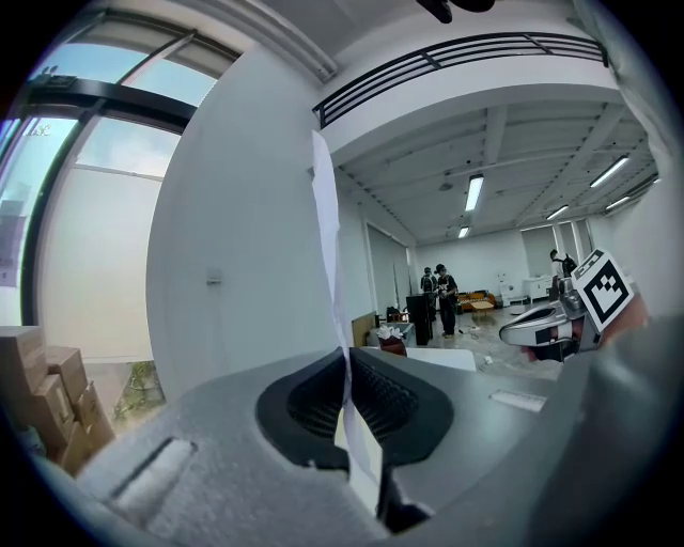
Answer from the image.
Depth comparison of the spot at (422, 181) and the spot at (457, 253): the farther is the spot at (457, 253).
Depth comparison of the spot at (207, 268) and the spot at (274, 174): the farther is the spot at (274, 174).
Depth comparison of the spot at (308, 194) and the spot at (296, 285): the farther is the spot at (308, 194).
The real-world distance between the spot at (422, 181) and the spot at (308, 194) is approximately 1.86m.
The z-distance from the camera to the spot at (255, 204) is 1.05m.
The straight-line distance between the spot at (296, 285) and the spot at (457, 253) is 5.09m.
